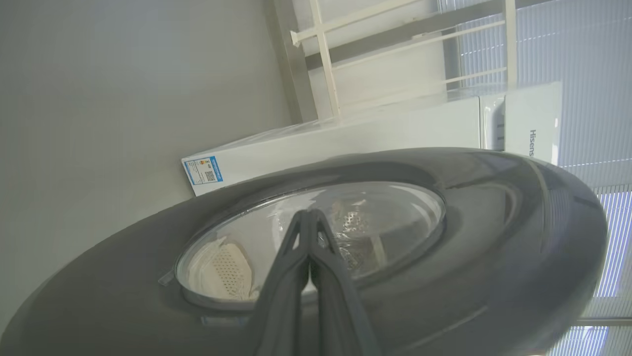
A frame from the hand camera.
- For this image, determine the depth of pixel [185, 154]. Use cm. Roughly is fine.
= 64
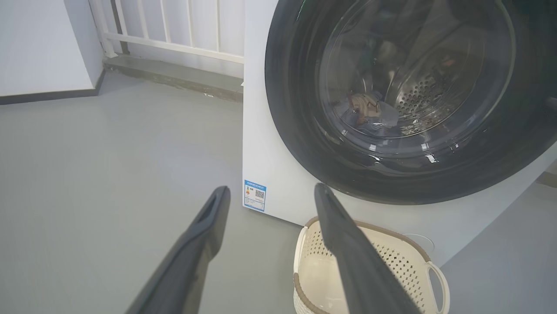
- For this image, determine the depth of the raised step at pixel [174, 75]. Use cm. Roughly is fine.
= 125
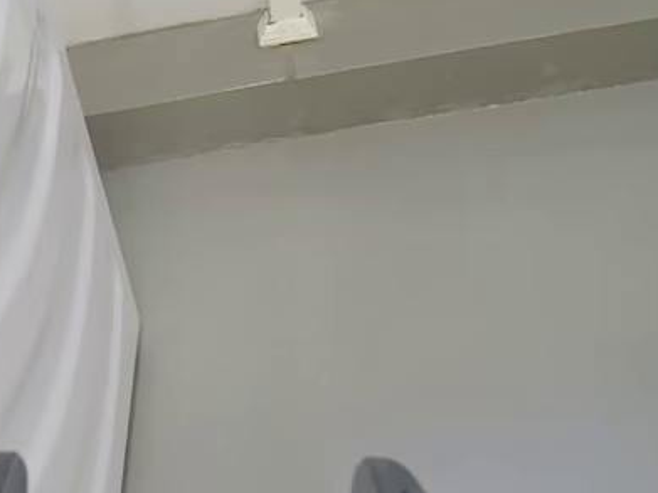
- For this image, determine the depth of the low grey kerb at pixel [601, 59]. Use cm. Roughly is fine.
= 101
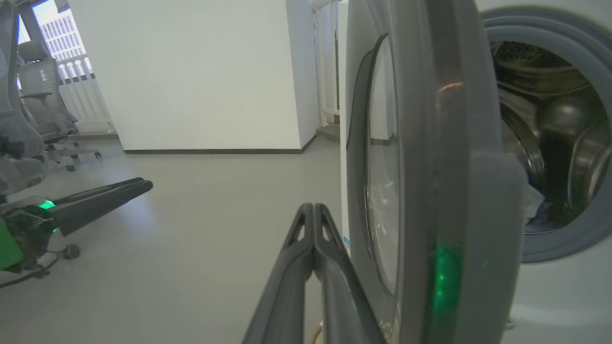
- For this image, determine the depth of pixel [539, 40]. Use cm. Roughly is fine.
= 23
